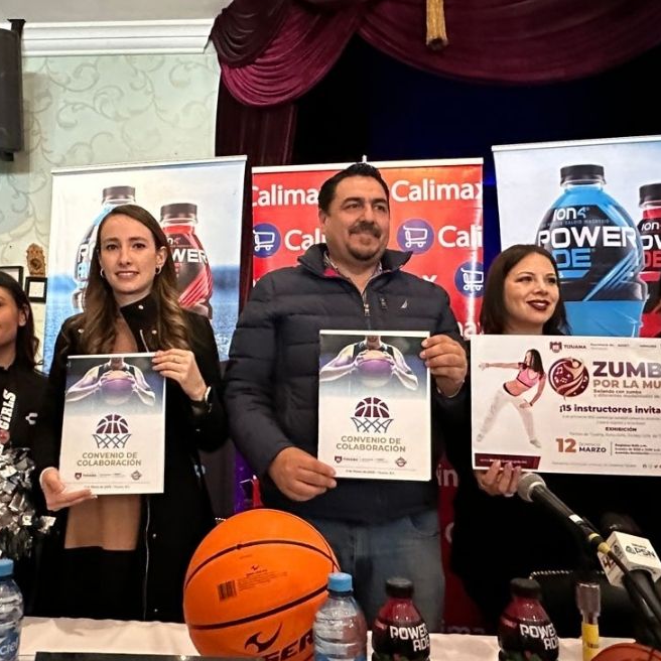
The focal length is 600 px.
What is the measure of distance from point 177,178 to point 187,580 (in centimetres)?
275

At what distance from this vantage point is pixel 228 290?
10.8ft

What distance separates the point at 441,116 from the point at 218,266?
152cm

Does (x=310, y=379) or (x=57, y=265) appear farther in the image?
(x=57, y=265)

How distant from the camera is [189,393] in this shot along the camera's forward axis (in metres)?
1.65

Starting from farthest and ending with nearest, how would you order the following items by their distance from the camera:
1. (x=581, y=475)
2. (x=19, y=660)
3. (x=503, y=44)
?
(x=503, y=44) → (x=581, y=475) → (x=19, y=660)

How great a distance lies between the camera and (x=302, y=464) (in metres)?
1.56

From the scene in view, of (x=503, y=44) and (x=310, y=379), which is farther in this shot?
(x=503, y=44)

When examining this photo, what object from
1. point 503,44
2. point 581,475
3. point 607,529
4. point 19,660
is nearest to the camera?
point 19,660

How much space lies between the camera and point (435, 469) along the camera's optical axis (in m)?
1.91

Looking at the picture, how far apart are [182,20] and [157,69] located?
335 millimetres

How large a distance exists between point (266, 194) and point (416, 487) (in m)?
2.02

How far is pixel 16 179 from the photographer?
3712mm

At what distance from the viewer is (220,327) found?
3293mm

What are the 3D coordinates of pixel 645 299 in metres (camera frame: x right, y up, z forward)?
(1.47, 0.15, 3.02)

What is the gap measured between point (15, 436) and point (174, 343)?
0.52 m

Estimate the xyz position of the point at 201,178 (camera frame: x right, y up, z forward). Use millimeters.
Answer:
(-747, 867, 3362)

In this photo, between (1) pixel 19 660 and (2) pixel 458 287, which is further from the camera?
(2) pixel 458 287

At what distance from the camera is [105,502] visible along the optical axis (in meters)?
1.65

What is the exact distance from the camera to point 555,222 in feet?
10.2

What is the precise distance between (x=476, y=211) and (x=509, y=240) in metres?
0.23

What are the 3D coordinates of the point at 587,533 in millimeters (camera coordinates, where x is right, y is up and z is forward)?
(437, -348, 1096)

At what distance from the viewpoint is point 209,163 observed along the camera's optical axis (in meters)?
3.37
